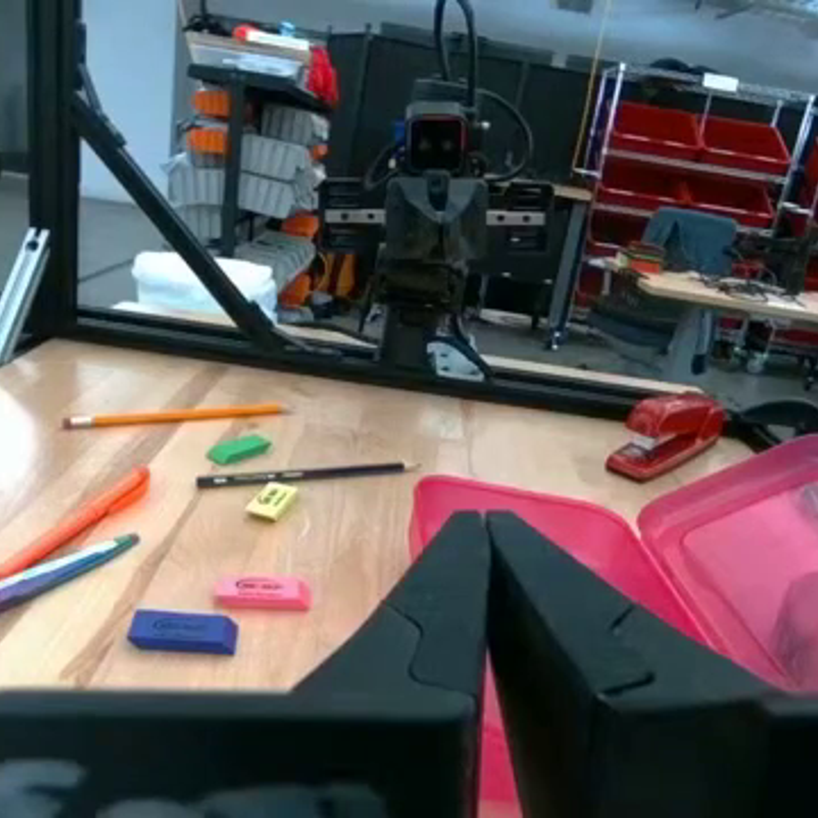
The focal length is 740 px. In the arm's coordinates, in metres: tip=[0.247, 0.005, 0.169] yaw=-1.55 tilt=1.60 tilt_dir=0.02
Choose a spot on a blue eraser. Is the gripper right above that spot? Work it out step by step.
Blue eraser: pixel (164, 628)
Spot straight below the gripper: below the picture
Offset right in the picture ≈ -0.103 m
Offset up in the picture ≈ 0.201 m
Picture right, in the arm's axes = (cos(yaw), sin(yaw)) = (cos(-1.55), sin(-1.55)) = (0.021, -1.000)
Picture up, in the arm's axes = (-sin(yaw), cos(yaw)) = (1.000, 0.021)
Move = offset right × picture right + offset up × picture up = -0.103 × (0.021, -1.000) + 0.201 × (1.000, 0.021) = (0.199, 0.107) m
Target = tip + move = (0.247, 0.005) + (0.199, 0.107) = (0.446, 0.112) m
Length of the move = √(0.199² + 0.107²) = 0.226 m
Lined up (within 0.02 m)? 0.226 ≥ 0.02, so no
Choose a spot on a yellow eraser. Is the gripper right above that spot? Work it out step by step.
Yellow eraser: pixel (271, 503)
Spot straight below the gripper: below the picture
Offset right in the picture ≈ -0.077 m
Offset up in the picture ≈ 0.341 m
Picture right, in the arm's axes = (cos(yaw), sin(yaw)) = (cos(-1.55), sin(-1.55)) = (0.021, -1.000)
Picture up, in the arm's axes = (-sin(yaw), cos(yaw)) = (1.000, 0.021)
Move = offset right × picture right + offset up × picture up = -0.077 × (0.021, -1.000) + 0.341 × (1.000, 0.021) = (0.339, 0.084) m
Target = tip + move = (0.247, 0.005) + (0.339, 0.084) = (0.586, 0.089) m
Length of the move = √(0.339² + 0.084²) = 0.349 m
Lined up (within 0.02 m)? 0.349 ≥ 0.02, so no
